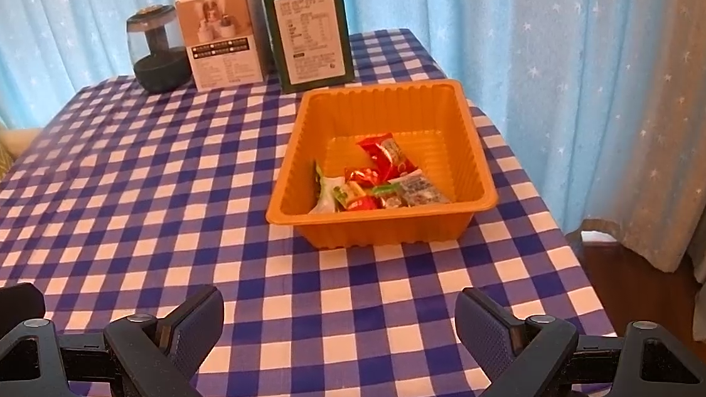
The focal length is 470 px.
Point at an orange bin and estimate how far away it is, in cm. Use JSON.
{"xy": [426, 115], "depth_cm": 63.2}
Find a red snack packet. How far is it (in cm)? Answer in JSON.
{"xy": [384, 152], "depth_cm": 55.3}
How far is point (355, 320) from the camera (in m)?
0.409
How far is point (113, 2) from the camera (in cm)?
112.2
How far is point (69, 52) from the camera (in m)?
1.226
